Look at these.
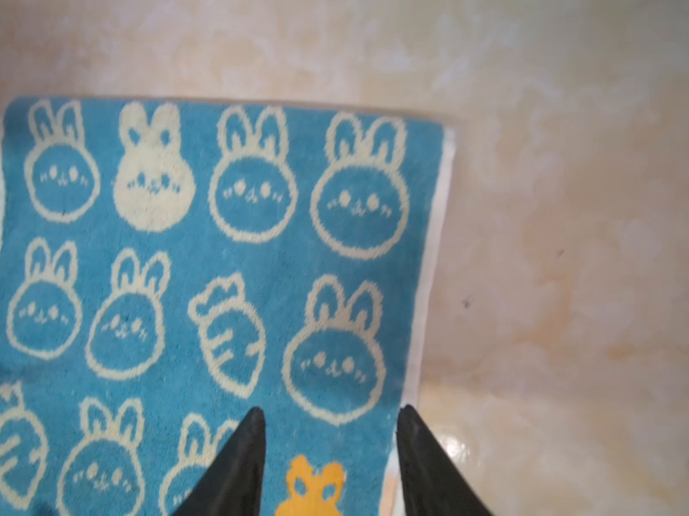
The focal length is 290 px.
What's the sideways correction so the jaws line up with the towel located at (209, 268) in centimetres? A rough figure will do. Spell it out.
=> Left: six centimetres.
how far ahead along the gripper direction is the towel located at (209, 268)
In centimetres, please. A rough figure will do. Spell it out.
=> Eight centimetres.
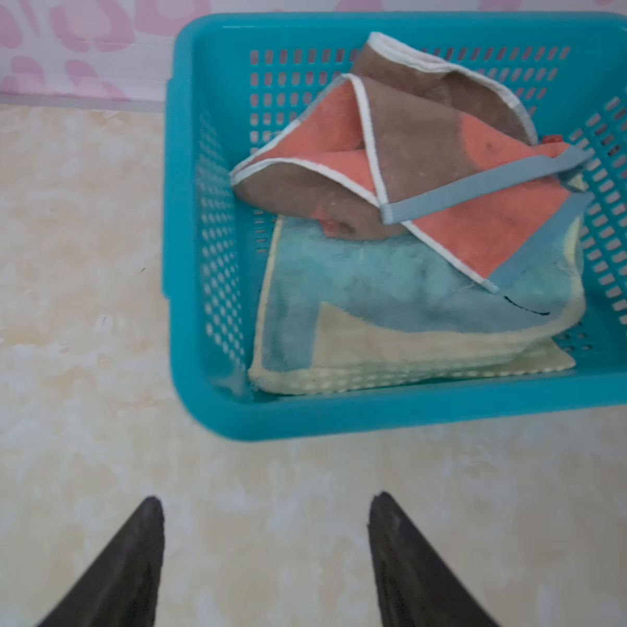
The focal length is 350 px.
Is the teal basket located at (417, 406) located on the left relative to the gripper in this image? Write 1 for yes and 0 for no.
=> 0
